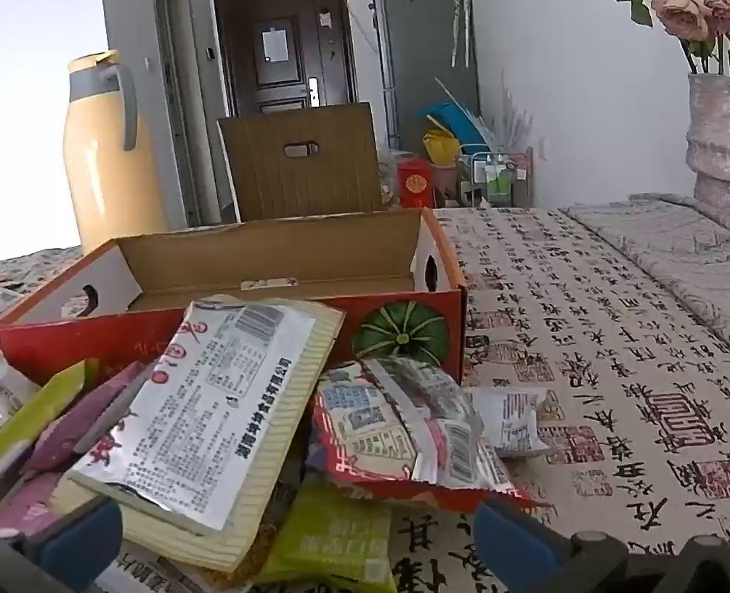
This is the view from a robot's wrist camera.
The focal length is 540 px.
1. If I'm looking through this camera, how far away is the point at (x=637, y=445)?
about 10.9 inches
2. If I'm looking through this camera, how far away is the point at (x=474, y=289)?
about 20.1 inches
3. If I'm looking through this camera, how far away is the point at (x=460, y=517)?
about 9.3 inches
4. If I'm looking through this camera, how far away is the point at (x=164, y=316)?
about 12.5 inches
